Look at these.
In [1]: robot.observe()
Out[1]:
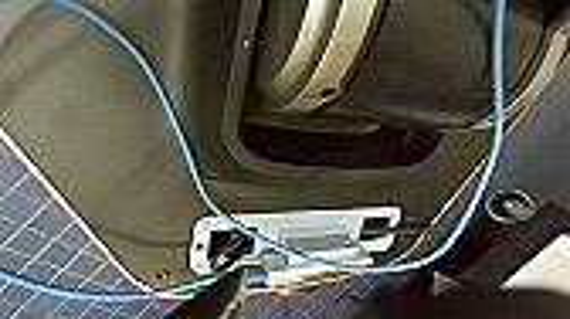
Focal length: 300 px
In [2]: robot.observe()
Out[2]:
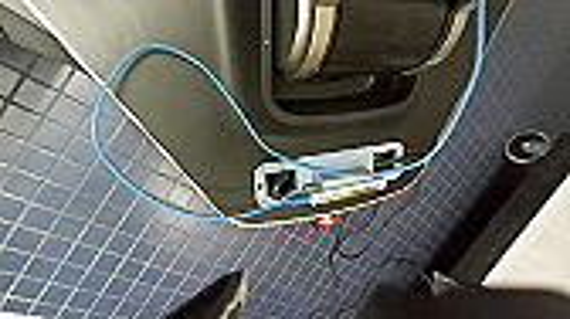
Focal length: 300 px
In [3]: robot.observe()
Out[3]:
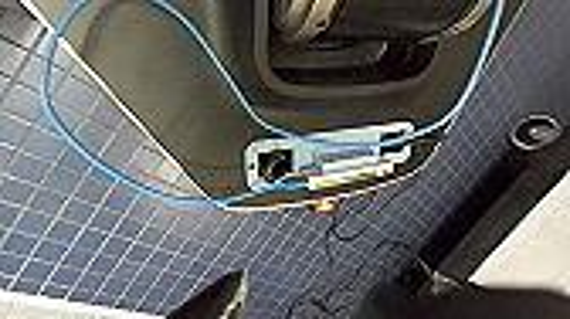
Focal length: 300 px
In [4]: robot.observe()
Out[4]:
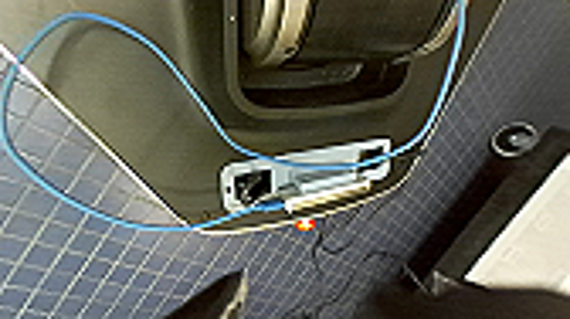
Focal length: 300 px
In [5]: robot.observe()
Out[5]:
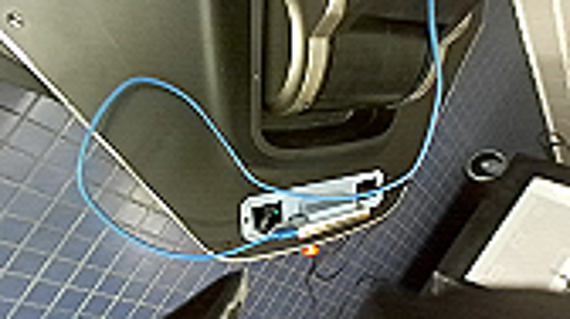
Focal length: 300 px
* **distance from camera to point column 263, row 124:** 37.3 centimeters
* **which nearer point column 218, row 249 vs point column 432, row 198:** Point column 218, row 249
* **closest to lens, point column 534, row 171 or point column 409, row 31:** Point column 409, row 31
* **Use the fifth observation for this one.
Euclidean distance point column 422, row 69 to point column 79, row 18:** 31.0 centimeters
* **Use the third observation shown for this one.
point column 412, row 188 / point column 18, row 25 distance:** 103.5 centimeters
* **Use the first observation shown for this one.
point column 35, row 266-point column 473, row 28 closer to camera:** Point column 473, row 28
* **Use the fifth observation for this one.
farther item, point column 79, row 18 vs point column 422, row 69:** Point column 422, row 69
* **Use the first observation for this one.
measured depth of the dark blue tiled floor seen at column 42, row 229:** 51.8 centimeters
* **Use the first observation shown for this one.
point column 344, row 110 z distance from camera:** 17.3 centimeters
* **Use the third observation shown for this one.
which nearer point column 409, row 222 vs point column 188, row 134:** Point column 188, row 134
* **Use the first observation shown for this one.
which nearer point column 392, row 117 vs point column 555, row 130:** Point column 392, row 117
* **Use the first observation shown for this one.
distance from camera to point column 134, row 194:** 21.0 centimeters
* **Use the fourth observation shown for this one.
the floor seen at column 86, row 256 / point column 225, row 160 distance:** 50.0 centimeters
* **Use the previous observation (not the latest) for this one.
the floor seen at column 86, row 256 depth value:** 61.4 centimeters
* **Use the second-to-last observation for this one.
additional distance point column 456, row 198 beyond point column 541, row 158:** 23.2 centimeters
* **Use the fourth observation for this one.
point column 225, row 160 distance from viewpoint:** 30.1 centimeters
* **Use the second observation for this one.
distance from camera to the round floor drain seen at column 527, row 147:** 108.8 centimeters
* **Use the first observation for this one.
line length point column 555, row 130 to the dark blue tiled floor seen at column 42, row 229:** 150.2 centimeters
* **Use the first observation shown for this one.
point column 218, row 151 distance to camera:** 21.3 centimeters
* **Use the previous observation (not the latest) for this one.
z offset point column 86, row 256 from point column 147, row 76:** 36.5 centimeters
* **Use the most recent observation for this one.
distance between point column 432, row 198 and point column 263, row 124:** 102.2 centimeters
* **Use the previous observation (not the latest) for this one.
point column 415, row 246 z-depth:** 118.5 centimeters
